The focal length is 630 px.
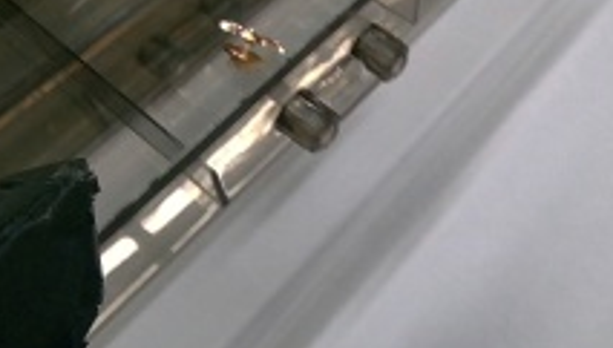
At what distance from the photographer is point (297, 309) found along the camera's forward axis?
0.549ft

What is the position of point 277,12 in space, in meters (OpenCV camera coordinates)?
(-0.009, -0.055, 0.215)

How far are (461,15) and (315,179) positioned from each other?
0.078 m

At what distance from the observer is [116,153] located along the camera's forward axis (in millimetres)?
197

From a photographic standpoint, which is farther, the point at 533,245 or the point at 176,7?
the point at 176,7

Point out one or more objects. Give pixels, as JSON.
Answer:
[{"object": "small gold ring", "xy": [248, 38]}]

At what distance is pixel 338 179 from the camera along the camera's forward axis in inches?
7.30

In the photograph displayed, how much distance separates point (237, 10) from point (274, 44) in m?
0.018

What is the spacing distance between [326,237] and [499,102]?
70 mm

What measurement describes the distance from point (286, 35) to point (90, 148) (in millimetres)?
72

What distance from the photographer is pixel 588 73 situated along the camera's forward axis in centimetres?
19.2

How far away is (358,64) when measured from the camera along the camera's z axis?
0.145m

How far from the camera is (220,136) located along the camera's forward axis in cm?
12.3

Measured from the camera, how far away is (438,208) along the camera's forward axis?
0.178 m

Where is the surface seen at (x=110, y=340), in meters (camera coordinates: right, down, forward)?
(-0.051, 0.044, 0.168)

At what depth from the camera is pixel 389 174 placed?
185 millimetres

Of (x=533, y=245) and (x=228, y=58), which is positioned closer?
(x=533, y=245)

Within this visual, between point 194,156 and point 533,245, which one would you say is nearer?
point 194,156
